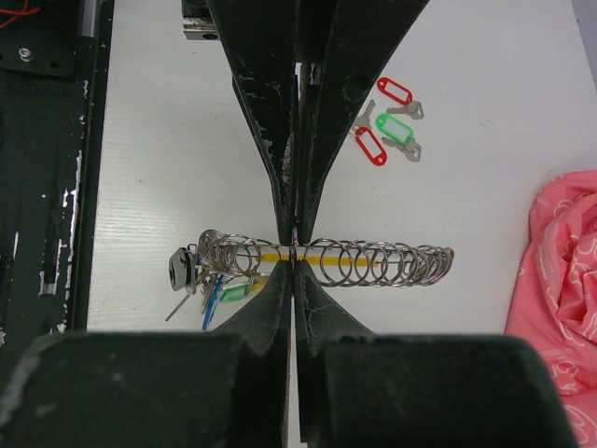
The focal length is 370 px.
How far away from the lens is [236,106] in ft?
1.208

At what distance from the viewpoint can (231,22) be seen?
0.079m

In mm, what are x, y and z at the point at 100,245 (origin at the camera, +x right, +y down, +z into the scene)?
(-163, 17, 298)

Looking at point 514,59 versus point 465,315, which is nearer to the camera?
point 465,315

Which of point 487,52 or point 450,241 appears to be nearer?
point 450,241

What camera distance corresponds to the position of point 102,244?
298mm

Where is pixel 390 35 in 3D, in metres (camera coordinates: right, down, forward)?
(0.022, -0.045, 0.087)

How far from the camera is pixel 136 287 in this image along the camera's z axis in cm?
29.8

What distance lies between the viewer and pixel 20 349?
0.861 ft

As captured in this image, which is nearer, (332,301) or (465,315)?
(332,301)

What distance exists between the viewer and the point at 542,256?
0.408 meters

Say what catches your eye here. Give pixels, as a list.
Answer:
- keyring [271, 255]

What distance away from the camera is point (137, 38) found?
35.3 centimetres

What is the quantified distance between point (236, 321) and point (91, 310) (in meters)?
0.253

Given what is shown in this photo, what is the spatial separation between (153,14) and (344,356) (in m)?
0.428

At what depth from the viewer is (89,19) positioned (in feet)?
1.119

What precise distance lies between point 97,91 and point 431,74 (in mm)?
388

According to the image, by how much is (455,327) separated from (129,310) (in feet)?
1.049
